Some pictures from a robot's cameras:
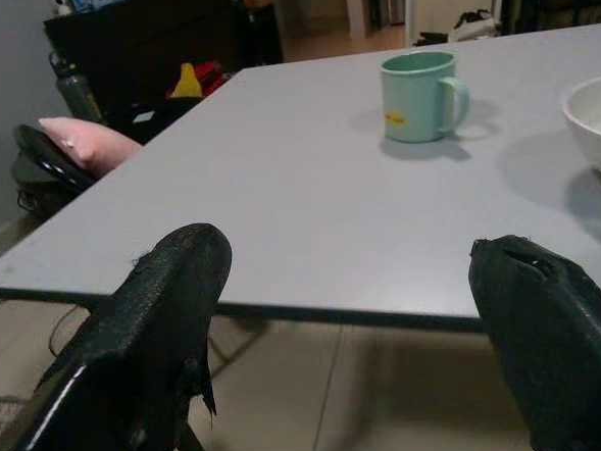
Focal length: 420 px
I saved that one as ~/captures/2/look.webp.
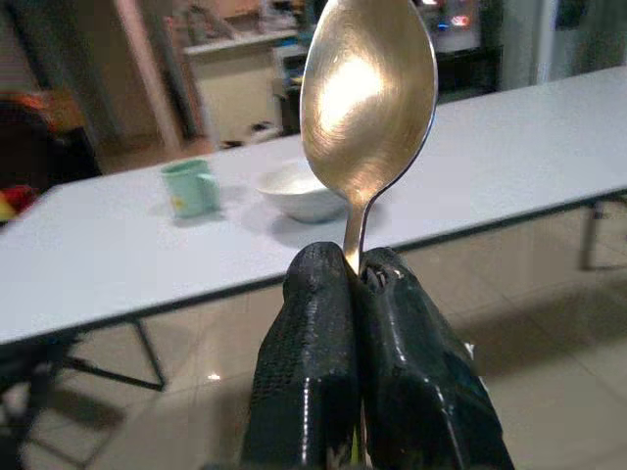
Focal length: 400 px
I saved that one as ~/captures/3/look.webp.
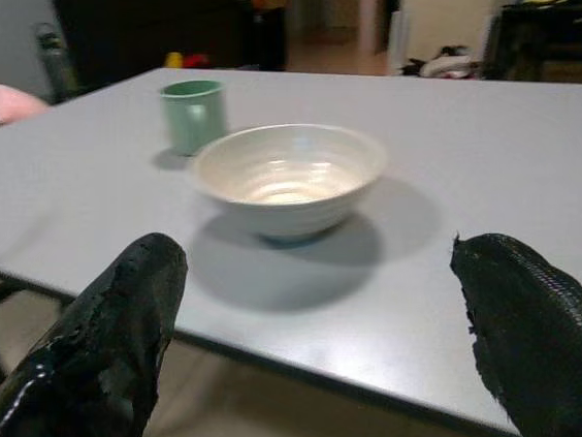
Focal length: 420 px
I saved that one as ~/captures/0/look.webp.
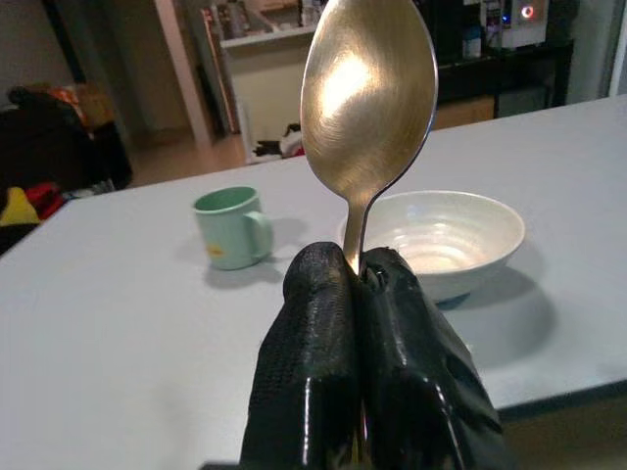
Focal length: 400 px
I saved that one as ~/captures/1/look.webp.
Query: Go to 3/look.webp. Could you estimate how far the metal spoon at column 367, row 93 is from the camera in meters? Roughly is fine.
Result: 0.12 m
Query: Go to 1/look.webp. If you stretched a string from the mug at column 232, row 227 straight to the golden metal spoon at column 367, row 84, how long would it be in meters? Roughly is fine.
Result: 0.34 m
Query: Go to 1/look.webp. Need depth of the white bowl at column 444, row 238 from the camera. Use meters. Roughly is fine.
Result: 0.39 m
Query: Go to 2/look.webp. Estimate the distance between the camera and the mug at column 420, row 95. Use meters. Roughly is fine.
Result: 0.41 m
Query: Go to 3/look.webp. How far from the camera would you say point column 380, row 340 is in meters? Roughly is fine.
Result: 0.07 m
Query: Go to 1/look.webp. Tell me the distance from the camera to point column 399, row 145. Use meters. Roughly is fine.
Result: 0.11 m
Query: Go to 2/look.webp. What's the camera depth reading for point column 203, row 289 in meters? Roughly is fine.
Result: 0.09 m
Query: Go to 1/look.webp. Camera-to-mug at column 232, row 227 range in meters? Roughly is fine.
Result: 0.44 m
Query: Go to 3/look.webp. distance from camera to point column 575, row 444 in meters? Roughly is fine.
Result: 0.86 m
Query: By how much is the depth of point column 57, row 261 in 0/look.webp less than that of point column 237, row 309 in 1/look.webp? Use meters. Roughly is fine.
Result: 0.05 m
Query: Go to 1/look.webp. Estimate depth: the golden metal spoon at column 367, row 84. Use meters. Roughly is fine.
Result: 0.12 m
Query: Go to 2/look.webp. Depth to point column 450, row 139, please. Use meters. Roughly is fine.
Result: 0.43 m
